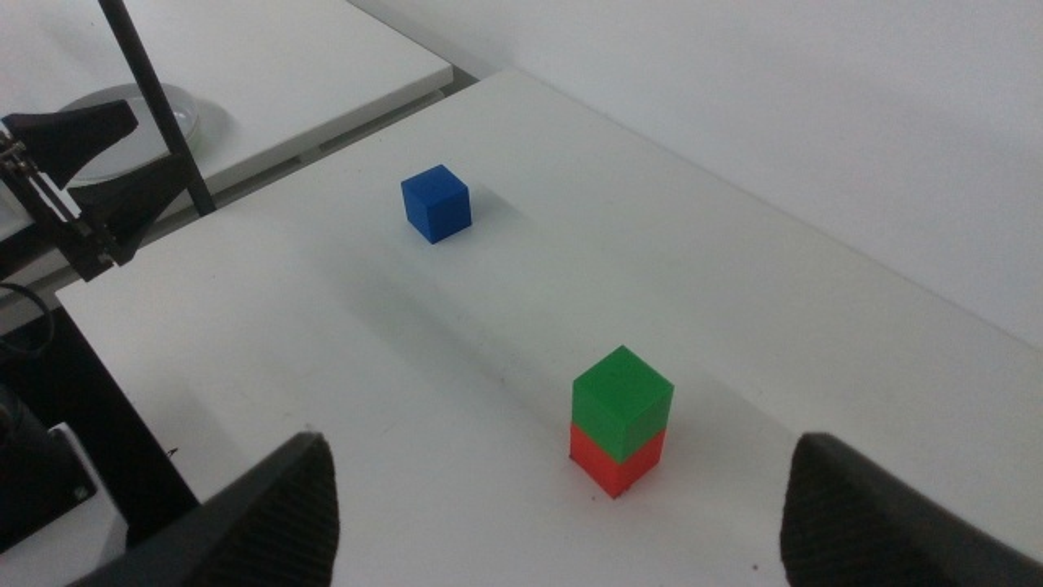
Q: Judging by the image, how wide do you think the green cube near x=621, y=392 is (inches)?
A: Approximately 2.7 in
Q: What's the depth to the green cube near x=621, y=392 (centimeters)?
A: Approximately 49.6 cm
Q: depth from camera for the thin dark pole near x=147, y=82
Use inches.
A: Approximately 24.1 in
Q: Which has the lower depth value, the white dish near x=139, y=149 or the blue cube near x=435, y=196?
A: The blue cube
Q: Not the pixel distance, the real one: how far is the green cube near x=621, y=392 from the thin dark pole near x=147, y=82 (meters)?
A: Approximately 0.461 m
